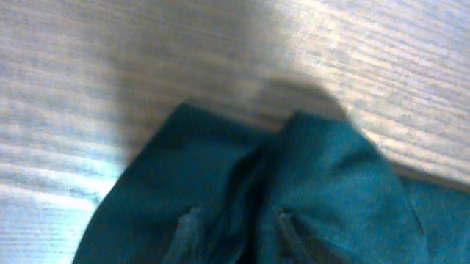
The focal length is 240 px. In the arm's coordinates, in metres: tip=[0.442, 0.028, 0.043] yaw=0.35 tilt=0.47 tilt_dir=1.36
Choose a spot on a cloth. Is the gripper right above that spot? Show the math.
Cloth: at (233, 193)
Spot straight below the gripper: (214, 185)
Offset right in the image ≈ 0.012 m
Offset up in the image ≈ -0.006 m
Image right, in the arm's axes = (cos(yaw), sin(yaw)) = (cos(0.35), sin(0.35)) = (0.939, 0.343)
Image up, in the arm's axes = (-sin(yaw), cos(yaw)) = (-0.343, 0.939)
Move = offset right * image right + offset up * image up = 0.012 * (0.939, 0.343) + (-0.006) * (-0.343, 0.939) = (0.013, -0.002) m
Goal = tip + move = (0.442, 0.028) + (0.013, -0.002) = (0.455, 0.026) m
Distance to move = sqrt(0.013^2 + (-0.002)^2) = 0.013 m
Lined up (within 0.02 m)? 0.013 < 0.02, so yes
